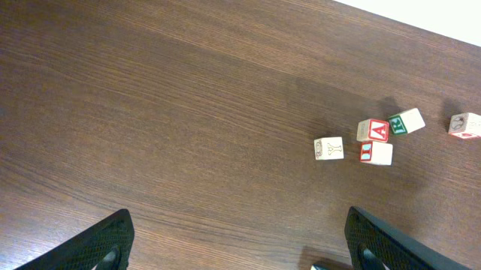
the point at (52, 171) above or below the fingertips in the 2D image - Above
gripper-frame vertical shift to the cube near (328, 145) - Down by 9.1 centimetres
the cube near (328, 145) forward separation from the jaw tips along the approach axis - 23.0 centimetres
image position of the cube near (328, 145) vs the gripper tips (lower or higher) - Higher
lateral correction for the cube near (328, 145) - Right by 12.2 centimetres
